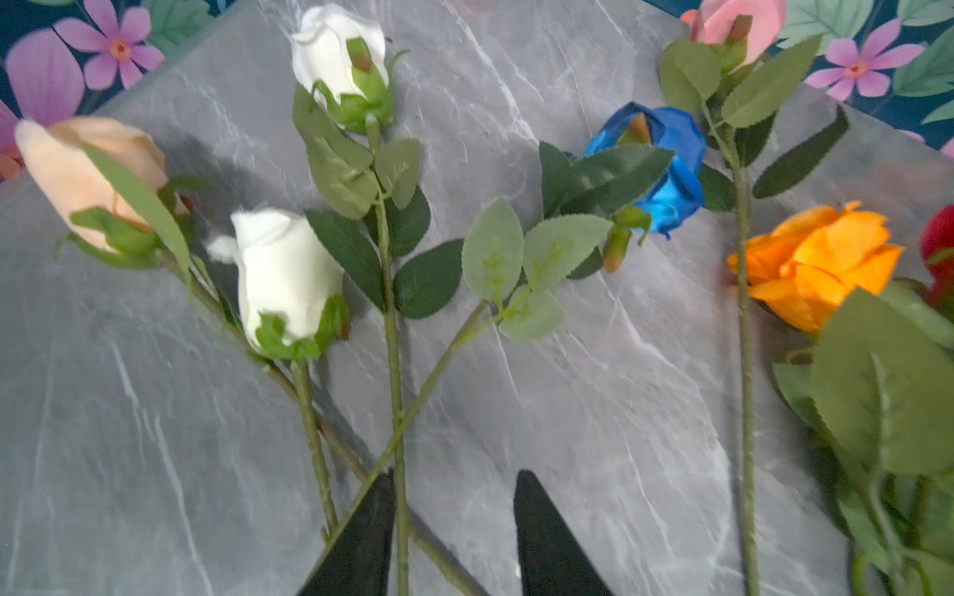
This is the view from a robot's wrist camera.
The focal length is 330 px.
Query: In a coordinate system for this image where y increases upward, would the green rose stem at x=299, y=367 get a higher y value than the pink bloom at x=120, y=48?
Result: no
Query: If a vertical line swept across the image from left to right, which would it hit last: the blue rose at x=674, y=199 or the green rose stem at x=299, y=367?
Result: the blue rose
Query: If the wrist camera were rolled a half turn about its viewing axis before the shot, which side of the pink bloom at x=120, y=48 would the green rose stem at x=299, y=367 appear on, right or left?
Result: left
Query: Switching sharp focus from the blue rose at x=674, y=199 to the pink bloom at x=120, y=48, should the focus distance move farther or nearer?
Result: farther
Query: Judging sizes from this photo as if everything were the same distance away, would you overestimate or underestimate the size of the pink bloom at x=120, y=48 relative to the orange rose at x=826, y=253?
Result: underestimate
Query: If x increases rightward in the image, is the image x of the blue rose at x=674, y=199 minus the image x of the pink bloom at x=120, y=48 negative or positive?
Result: positive
